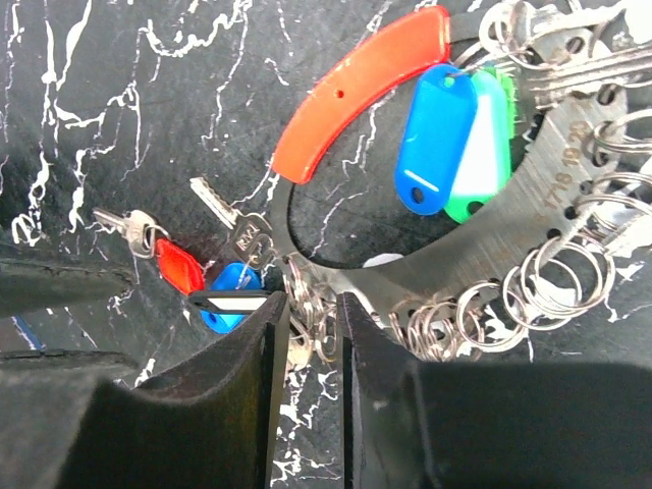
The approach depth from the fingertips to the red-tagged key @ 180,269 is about 0.048 m.
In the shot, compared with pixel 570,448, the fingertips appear higher.
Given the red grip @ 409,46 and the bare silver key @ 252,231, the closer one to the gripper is the bare silver key.
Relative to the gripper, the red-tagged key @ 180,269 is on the left.
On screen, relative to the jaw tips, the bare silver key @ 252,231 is higher.
